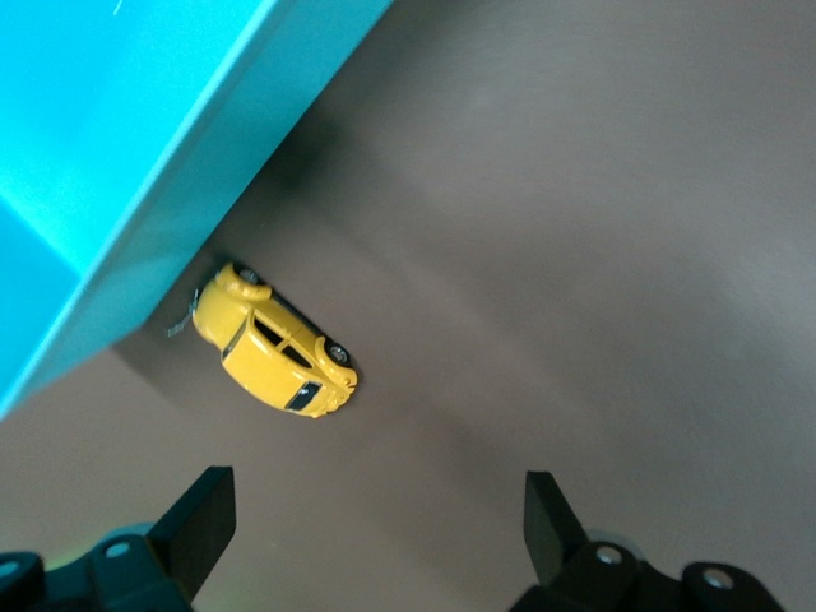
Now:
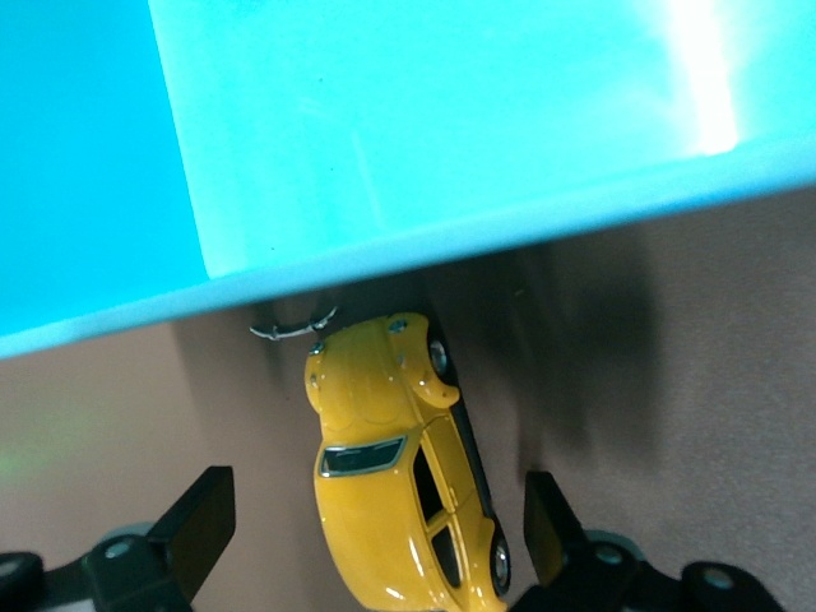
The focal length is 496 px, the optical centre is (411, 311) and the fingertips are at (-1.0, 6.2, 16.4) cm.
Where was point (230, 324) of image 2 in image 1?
[156, 339]
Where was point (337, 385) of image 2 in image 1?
[210, 319]
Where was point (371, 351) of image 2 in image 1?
[215, 295]
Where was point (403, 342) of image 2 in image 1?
[224, 279]
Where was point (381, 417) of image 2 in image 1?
[234, 318]
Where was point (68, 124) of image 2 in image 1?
out of view
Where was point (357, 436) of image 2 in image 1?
[229, 333]
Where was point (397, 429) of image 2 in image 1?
[242, 316]
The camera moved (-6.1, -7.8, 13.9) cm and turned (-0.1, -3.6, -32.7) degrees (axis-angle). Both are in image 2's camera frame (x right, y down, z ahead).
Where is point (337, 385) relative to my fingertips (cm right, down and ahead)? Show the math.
In image 1: (210, 319)
Lens distortion: small
Without the rotation = (210, 319) rotated by (0.1, 3.6, 32.7) degrees = (271, 219)
Parallax in y = 219 - 385 = -166 px
Pixels from centre = 219 - 311 = -92 px
Depth = (focal length * move down - pixels from centre * move ahead) / parallax = (496 * (-7.8) - (-92) * 13.9) / (-166) = (-3868.8 - (-1278.8)) / (-166) = -2590 / (-166) = 15.6 cm
Right of the camera = (x - centre x) * depth / focal length = (337 - 411) * 15.6 / 496 = -2.3 cm
Down from the camera = (y - centre y) * depth / focal length = (385 - 311) * 15.6 / 496 = 2.3 cm
From the fingertips = (right, down, depth) - fingertips = (-2.3, 2.3, 15.6) - (-1.0, 6.2, 16.4) = (-1.3, -3.9, -0.8) cm
Between the fingers? no
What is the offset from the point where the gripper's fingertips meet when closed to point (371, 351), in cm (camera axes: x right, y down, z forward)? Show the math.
In image 1: (215, 295)
Lens distortion: small
Without the rotation = (215, 295) rotated by (0.1, 3.6, 32.7) degrees = (287, 202)
Parallax in y = 202 - 351 = -149 px
Pixels from centre = 202 - 311 = -109 px
Depth = (focal length * move down - pixels from centre * move ahead) / parallax = (496 * (-7.8) - (-109) * 13.9) / (-149) = (-3868.8 - (-1515.1)) / (-149) = -2353.7 / (-149) = 15.8 cm
Right of the camera = (x - centre x) * depth / focal length = (371 - 411) * 15.8 / 496 = -1.3 cm
Down from the camera = (y - centre y) * depth / focal length = (351 - 311) * 15.8 / 496 = 1.3 cm
From the fingertips = (right, down, depth) - fingertips = (-1.3, 1.3, 15.8) - (-1.0, 6.2, 16.4) = (-0.3, -4.9, -0.6) cm
Between the fingers? no
